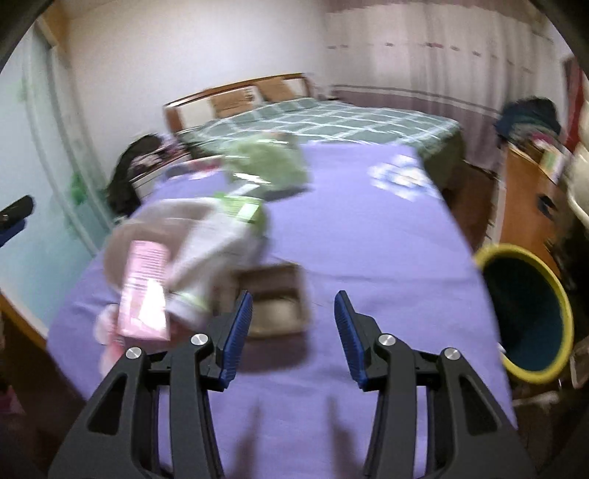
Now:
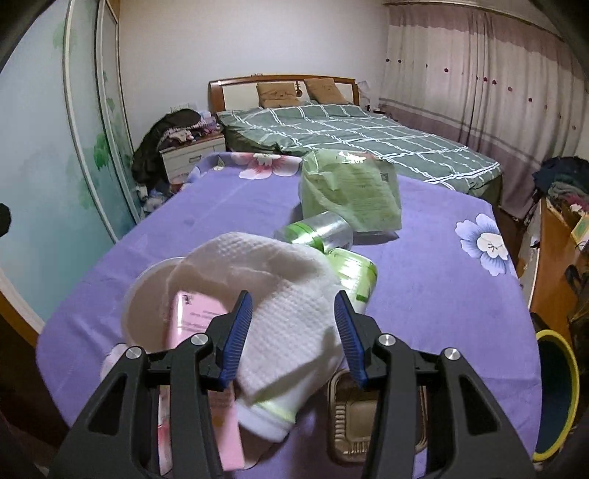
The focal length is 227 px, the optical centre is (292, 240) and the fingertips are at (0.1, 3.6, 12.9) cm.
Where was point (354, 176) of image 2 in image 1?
[263, 151]
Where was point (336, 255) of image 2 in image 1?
[235, 201]
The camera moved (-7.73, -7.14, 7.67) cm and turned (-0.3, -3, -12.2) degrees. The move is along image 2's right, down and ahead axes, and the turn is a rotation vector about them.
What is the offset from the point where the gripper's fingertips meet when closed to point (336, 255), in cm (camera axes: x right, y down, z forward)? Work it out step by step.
In image 1: (235, 201)
Lens distortion: small
With the camera's turn undone = (235, 201) rotated by (0.3, 3, 12.2) degrees = (257, 190)
Parallax in x = 257 - 336 = -79 px
Pixels from centre = 257 - 292 = -35 px
Depth = (focal length · move right - pixels from centre · move ahead) / parallax = (227 · (-7.73) - (-35) · 7.67) / (-79) = (-1754.71 - (-268.45)) / (-79) = -1486.26 / (-79) = 18.8 cm
Right of the camera = (x - centre x) · depth / focal length = (336 - 292) · 18.8 / 227 = 3.6 cm
Down from the camera = (y - centre y) · depth / focal length = (255 - 240) · 18.8 / 227 = 1.2 cm
From the fingertips = (right, down, depth) - fingertips = (3.6, 1.2, 18.8) - (0.1, 3.6, 12.9) = (3.5, -2.4, 5.9) cm
Would the fingertips close on that exact spot? no
